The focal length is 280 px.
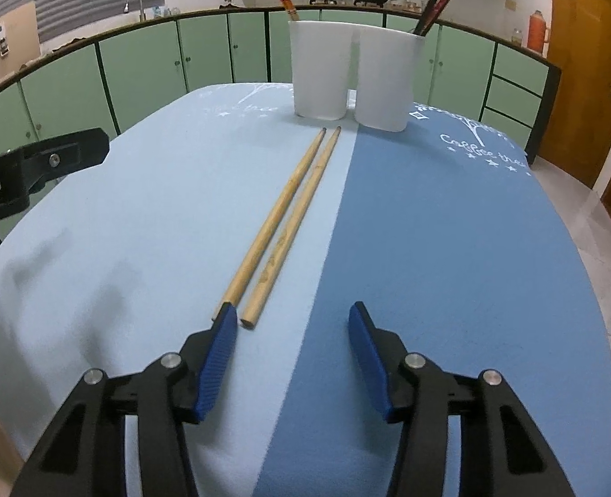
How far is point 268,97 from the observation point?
0.37 m

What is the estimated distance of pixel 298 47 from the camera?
9.71 inches

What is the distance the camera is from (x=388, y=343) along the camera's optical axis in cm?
8.6

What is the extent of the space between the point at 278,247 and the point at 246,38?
2.13 meters

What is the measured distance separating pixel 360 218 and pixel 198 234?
0.11m

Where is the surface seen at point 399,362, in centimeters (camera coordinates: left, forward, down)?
(-2.9, 7.6, 3.5)

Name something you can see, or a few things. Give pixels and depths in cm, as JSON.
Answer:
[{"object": "white holder", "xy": [386, 79], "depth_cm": 25.0}, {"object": "darker blue mat", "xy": [449, 236], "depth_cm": 17.4}]

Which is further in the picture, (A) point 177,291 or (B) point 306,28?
(B) point 306,28

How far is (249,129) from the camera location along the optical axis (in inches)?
11.19

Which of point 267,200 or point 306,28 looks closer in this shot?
point 267,200

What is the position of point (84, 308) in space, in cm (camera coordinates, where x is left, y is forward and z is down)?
(13.4, 12.4, 3.8)

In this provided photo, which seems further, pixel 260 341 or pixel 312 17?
pixel 312 17

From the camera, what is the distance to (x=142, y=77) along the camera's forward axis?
1.07 m

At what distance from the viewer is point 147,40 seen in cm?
95.3

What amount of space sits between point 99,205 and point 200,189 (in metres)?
0.10

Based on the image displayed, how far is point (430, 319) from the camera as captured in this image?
5.14 inches

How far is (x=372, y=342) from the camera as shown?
8.8 centimetres

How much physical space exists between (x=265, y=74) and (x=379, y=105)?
7.016ft
